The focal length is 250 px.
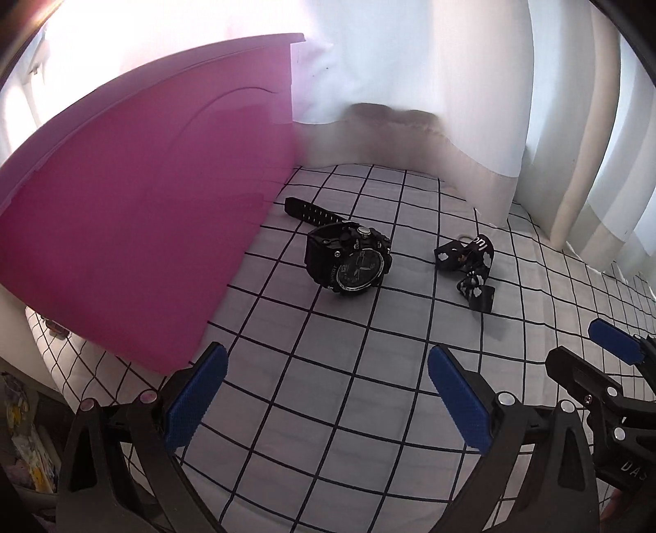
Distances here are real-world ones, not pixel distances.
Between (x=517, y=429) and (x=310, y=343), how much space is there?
6.00 inches

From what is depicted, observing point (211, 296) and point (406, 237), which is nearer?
point (211, 296)

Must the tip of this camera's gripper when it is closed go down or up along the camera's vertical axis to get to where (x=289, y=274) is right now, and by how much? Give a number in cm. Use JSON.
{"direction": "up", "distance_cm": 3.5}

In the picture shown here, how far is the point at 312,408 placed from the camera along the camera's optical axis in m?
0.155

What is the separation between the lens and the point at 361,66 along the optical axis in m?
0.227

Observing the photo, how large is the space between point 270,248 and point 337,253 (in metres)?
0.096

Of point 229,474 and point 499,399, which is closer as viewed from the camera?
point 499,399

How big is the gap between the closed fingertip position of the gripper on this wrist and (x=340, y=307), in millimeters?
71

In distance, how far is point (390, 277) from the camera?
0.704 ft

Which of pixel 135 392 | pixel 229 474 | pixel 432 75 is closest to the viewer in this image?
pixel 229 474

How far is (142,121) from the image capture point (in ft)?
0.244

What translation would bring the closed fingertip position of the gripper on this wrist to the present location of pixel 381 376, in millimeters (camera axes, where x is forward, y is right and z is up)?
(35, 38, -37)

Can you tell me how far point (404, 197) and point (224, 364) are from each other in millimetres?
259

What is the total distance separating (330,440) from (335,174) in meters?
0.299

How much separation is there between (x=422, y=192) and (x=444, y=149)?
2.62 inches

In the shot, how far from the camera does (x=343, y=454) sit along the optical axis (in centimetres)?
13.4

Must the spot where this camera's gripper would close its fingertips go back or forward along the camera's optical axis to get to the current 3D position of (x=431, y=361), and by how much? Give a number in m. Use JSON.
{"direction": "back", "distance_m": 0.025}

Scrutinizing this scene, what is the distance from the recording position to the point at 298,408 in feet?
0.508

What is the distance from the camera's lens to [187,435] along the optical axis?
64 mm

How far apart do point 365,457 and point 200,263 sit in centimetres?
17.7

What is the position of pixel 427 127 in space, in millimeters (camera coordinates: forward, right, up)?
(265, 126, 189)

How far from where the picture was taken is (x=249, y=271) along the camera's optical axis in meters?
0.226

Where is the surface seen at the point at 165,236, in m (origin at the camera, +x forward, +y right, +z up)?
(0.121, -0.094, 0.022)

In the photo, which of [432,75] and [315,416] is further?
[432,75]

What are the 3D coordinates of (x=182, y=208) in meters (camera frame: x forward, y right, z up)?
(0.130, -0.088, 0.040)

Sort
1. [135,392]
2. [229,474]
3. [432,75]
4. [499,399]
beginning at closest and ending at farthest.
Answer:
[499,399]
[229,474]
[135,392]
[432,75]

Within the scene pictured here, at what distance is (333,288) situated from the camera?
18.5cm
